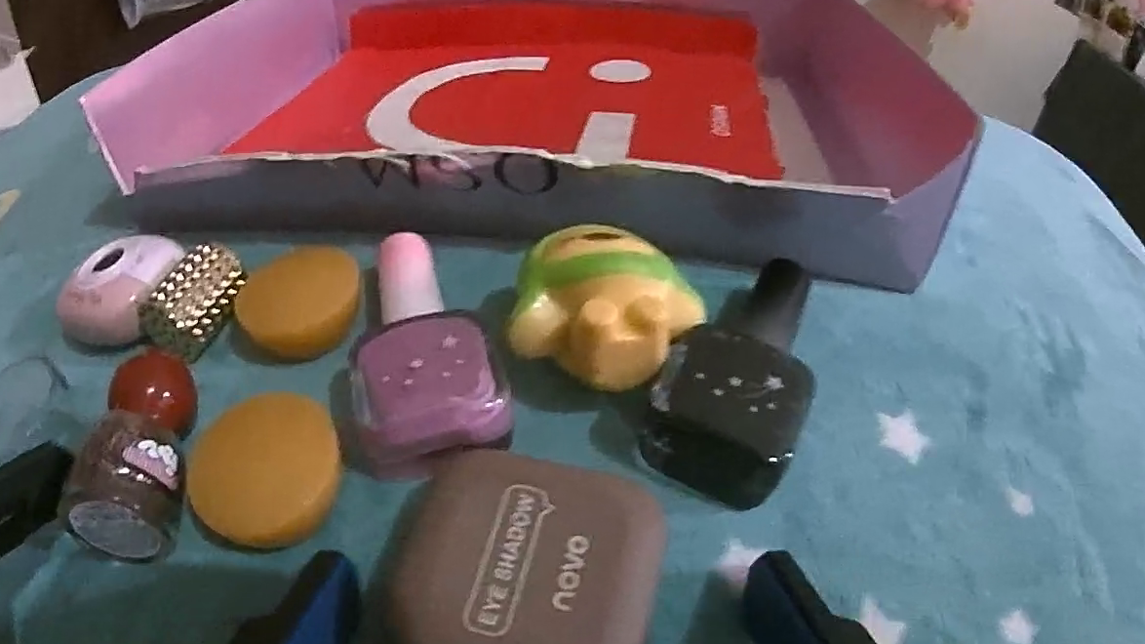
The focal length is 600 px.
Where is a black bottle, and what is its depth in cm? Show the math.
Pixel: (729, 408)
Edge pixels: (673, 345), (810, 408)
Apparent size = √((810 - 673)² + (408 - 345)²) = 151 px
True size ≈ 3.4 cm
Distance from the camera = focal length · true size / apparent size = 600 · 3.4 / 151 = 13.5 cm
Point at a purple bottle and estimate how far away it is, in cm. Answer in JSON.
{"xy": [431, 398], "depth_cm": 12.7}
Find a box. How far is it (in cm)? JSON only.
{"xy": [919, 232], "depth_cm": 15.5}
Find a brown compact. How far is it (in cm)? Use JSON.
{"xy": [529, 593], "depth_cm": 10.0}
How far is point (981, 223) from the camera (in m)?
0.212
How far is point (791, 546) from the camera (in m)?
0.123
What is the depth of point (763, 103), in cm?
26.2
